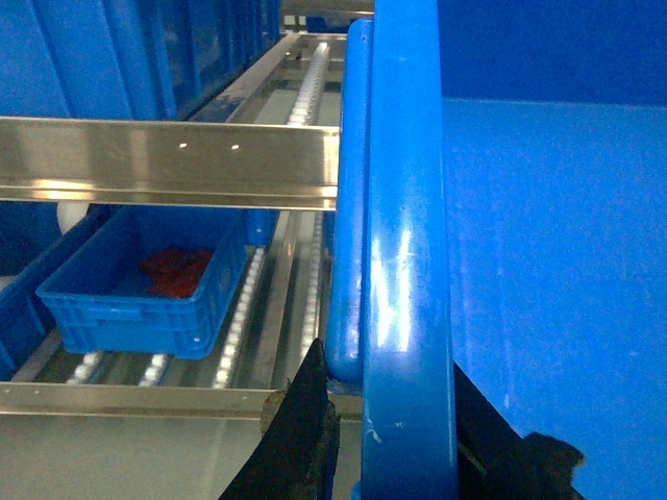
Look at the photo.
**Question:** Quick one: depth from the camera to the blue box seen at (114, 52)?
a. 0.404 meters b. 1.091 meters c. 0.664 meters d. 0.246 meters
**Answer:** a.

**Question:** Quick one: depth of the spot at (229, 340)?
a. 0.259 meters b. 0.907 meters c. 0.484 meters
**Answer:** b.

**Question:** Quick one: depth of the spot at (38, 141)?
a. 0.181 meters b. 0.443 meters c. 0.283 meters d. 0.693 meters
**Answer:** b.

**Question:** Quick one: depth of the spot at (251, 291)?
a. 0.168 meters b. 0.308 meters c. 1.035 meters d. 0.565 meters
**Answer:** c.

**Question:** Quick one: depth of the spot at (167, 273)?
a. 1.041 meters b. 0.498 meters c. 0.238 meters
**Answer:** a.

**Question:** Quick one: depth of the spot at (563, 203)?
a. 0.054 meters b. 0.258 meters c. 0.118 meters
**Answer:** b.

